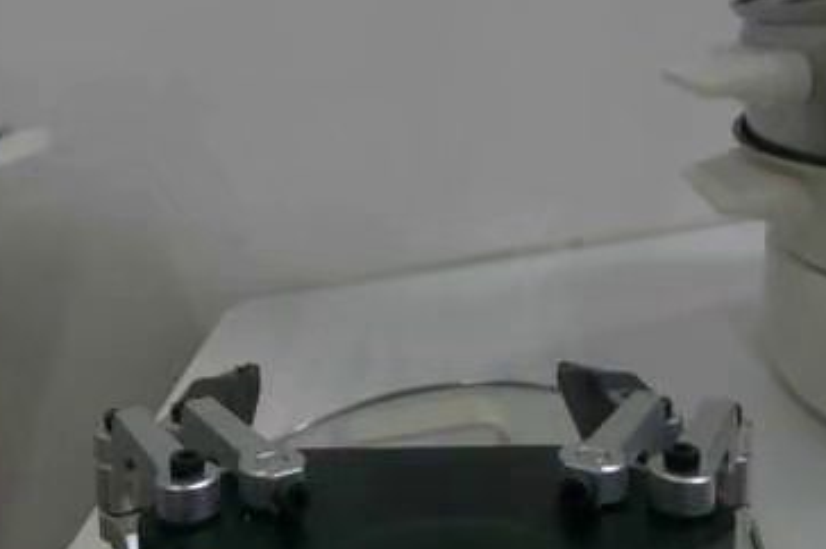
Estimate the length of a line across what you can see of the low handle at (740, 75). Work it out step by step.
Real size ≈ 7.1 cm
Edges: (668, 68), (810, 82)
Size in pixels = sqrt((810 - 668)^2 + (82 - 68)^2) = 143 px
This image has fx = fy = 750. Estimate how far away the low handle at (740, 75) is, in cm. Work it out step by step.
Depth = focal length * real size / size in pixels = 750 * 7.1 / 143 = 37.2 cm
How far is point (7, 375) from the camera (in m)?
0.822
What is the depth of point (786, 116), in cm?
35.5
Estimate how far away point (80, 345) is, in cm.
80.5
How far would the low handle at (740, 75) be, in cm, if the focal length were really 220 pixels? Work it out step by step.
Depth = focal length * real size / size in pixels = 220 * 7.1 / 143 = 10.9 cm
